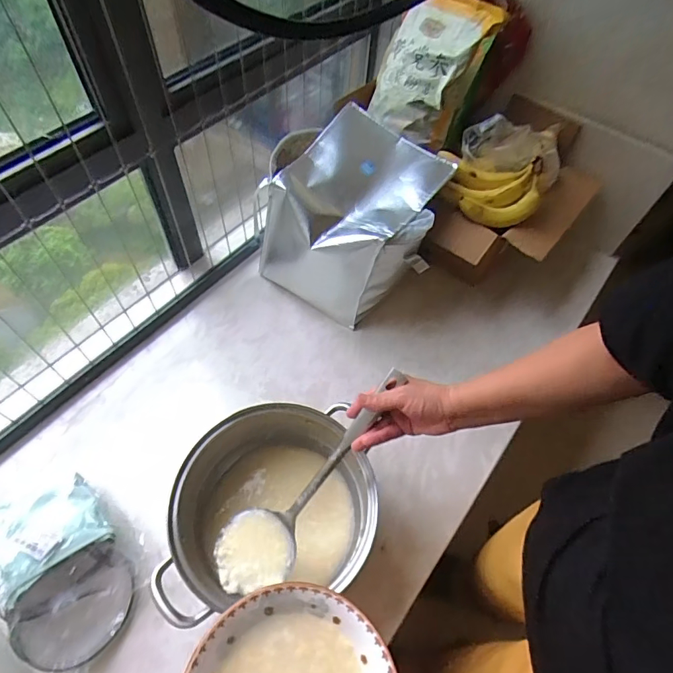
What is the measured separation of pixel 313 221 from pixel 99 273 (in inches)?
20.09

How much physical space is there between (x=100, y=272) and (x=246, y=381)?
1.369 feet

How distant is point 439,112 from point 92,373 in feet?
2.93

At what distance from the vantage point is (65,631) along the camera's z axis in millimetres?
663

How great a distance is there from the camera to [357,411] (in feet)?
1.93

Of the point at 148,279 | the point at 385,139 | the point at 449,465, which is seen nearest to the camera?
the point at 449,465

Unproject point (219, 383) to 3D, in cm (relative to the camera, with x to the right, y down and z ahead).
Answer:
(-24.6, 9.9, 94.6)

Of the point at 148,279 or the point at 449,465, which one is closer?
the point at 449,465

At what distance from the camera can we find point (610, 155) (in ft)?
3.32

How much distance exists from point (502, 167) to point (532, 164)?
59 mm

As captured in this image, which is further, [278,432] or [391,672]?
[278,432]

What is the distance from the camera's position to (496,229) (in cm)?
95.1

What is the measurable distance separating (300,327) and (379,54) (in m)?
1.02

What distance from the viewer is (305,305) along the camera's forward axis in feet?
3.43

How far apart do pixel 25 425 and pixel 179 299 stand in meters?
0.38

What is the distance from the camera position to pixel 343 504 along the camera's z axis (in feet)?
2.60

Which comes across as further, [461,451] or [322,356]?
[322,356]

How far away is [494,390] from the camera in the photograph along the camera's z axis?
0.51 m

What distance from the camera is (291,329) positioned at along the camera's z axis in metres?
1.02

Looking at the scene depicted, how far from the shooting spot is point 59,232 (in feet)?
3.03

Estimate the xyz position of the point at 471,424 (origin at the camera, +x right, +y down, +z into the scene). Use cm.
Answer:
(16.3, 10.7, 54.3)

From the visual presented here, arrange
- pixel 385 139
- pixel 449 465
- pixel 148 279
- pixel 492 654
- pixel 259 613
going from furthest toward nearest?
pixel 148 279 > pixel 385 139 > pixel 449 465 > pixel 492 654 > pixel 259 613

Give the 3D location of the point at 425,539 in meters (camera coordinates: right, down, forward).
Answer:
(0.160, 0.366, 0.810)
